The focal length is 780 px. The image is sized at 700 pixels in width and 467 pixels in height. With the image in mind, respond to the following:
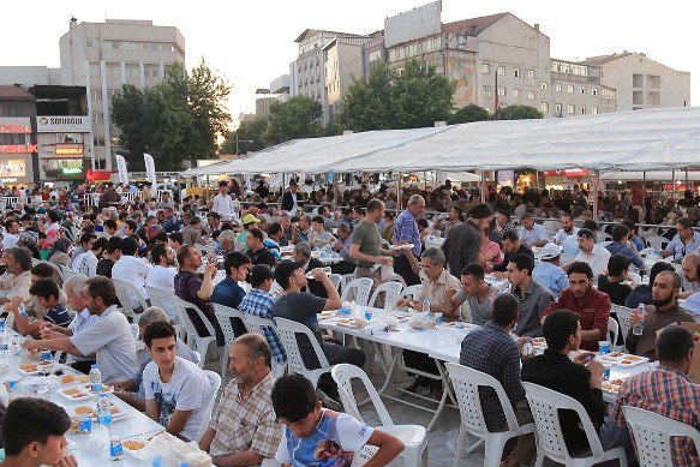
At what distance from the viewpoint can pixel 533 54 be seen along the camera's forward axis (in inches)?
2628

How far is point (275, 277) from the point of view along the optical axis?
6.75m

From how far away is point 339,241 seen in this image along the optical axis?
44.6 ft

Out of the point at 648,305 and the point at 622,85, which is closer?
the point at 648,305

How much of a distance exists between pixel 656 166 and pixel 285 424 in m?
9.72

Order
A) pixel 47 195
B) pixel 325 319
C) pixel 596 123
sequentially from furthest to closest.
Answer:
1. pixel 47 195
2. pixel 596 123
3. pixel 325 319

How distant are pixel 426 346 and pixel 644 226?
10.4m

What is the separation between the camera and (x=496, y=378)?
190 inches

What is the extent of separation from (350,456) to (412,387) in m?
4.06

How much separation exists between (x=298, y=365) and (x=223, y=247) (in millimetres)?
6879

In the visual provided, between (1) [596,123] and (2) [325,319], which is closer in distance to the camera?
(2) [325,319]

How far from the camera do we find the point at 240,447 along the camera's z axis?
13.1ft

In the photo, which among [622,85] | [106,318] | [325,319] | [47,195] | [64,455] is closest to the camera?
[64,455]

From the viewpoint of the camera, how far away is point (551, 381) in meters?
4.52

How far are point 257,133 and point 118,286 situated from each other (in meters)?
70.0

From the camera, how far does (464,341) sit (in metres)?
5.09

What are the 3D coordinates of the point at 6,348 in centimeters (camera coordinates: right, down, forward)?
(-279, 95, 655)

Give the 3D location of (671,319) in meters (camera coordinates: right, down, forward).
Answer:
(2.32, 0.62, 5.45)

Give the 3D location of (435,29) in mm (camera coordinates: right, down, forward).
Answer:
(6816, -16087, 62517)

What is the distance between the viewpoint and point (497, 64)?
6427 cm

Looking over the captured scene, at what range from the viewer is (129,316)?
9.51 m

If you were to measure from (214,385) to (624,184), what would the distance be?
114 ft

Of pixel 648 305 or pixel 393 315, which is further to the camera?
pixel 393 315
